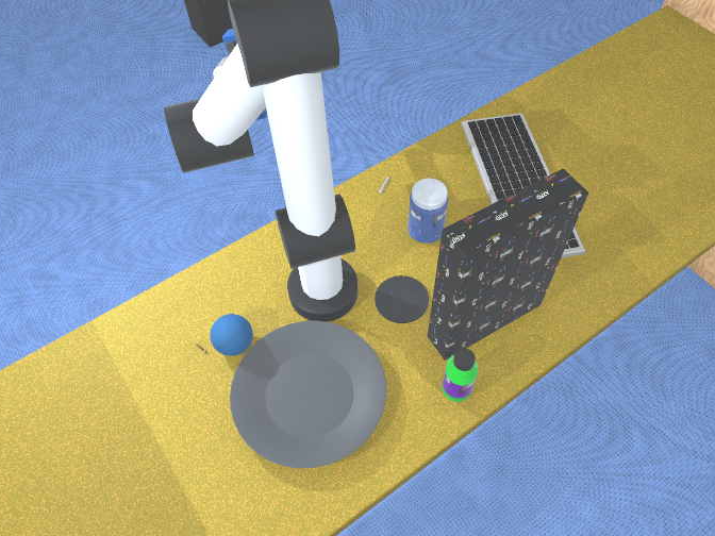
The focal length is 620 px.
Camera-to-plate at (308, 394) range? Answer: 38.2 in from the camera.
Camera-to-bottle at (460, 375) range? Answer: 35.1 in from the camera.
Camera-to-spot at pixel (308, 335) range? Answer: 40.0 in from the camera.
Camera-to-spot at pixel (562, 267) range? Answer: 42.9 in from the camera.
